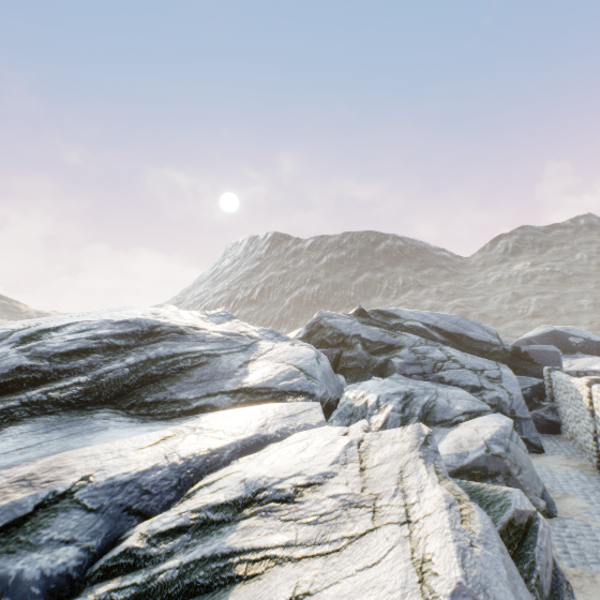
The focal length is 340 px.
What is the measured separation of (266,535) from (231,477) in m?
1.53

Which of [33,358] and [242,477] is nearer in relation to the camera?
[242,477]

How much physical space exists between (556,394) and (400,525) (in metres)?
17.6

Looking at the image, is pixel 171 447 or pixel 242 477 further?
pixel 171 447

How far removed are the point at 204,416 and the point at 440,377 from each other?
449 inches

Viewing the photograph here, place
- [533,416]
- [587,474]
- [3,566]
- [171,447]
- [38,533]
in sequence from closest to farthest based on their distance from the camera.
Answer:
[3,566] → [38,533] → [171,447] → [587,474] → [533,416]

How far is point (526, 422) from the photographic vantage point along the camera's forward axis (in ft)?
45.7

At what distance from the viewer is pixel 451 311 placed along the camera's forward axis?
6603cm

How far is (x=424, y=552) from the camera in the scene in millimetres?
2808

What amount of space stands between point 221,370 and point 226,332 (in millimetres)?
3186

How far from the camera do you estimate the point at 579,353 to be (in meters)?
24.0

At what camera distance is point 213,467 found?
589cm

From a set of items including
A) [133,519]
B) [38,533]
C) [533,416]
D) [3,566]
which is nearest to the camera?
[3,566]

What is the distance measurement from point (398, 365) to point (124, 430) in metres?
12.4

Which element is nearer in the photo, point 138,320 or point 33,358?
point 33,358

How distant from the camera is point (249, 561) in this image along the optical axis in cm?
336

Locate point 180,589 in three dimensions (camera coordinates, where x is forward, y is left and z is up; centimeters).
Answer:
(343, 122, -299)

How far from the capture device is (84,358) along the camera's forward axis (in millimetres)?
10367

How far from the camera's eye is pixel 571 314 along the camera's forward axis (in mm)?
56011

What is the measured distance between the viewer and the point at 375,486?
3901mm

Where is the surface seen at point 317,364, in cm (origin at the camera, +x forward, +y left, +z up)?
(1244, -67, -244)

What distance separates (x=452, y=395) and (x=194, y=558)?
1121 centimetres

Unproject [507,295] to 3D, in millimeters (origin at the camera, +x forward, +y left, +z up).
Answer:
(70319, -43715, 660)
